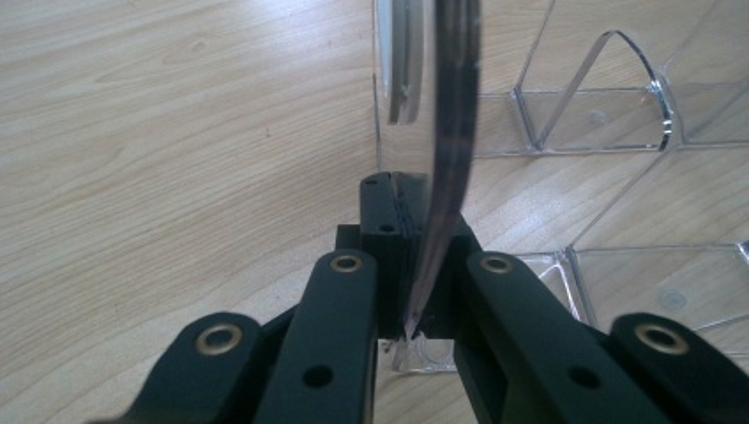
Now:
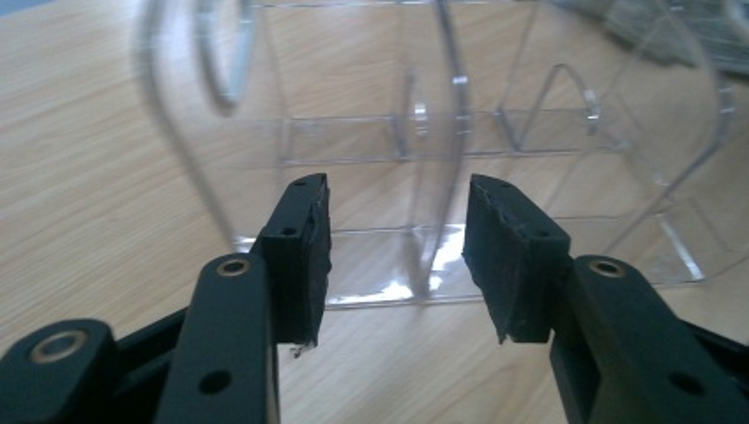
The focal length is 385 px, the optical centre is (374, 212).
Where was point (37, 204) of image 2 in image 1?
[192, 105]
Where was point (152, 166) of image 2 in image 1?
[310, 83]
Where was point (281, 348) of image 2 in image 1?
hidden
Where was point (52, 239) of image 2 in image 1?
[206, 145]
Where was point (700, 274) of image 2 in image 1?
out of view
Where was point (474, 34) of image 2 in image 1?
out of view
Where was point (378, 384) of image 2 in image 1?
hidden
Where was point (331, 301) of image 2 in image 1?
hidden
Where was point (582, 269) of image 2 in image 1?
on the gripper
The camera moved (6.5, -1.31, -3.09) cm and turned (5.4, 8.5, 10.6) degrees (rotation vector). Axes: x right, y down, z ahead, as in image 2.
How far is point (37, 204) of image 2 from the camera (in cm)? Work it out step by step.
Match in image 1: (192, 105)
Lens distortion: small
Without the rotation = (192, 105) rotated by (-5.4, -8.5, -10.6) degrees = (106, 178)
Disparity in x = 106 - 37 = 69 px
Pixels from centre = 106 - 374 = -268 px
Depth = (focal length * move right - pixels from centre * move ahead) / disparity = (385 * 6.5 - (-268) * (-3.09)) / 69 = (2502.5 - 828.12) / 69 = 1674.38 / 69 = 24.3 cm
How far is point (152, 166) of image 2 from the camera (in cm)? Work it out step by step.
Match in image 1: (310, 83)
Lens distortion: small
Without the rotation = (310, 83) rotated by (-5.4, -8.5, -10.6) degrees = (232, 137)
Disparity in x = 232 - 152 = 80 px
Pixels from centre = 232 - 374 = -142 px
Depth = (focal length * move right - pixels from centre * move ahead) / disparity = (385 * 6.5 - (-142) * (-3.09)) / 80 = (2502.5 - 438.78) / 80 = 2063.72 / 80 = 25.8 cm
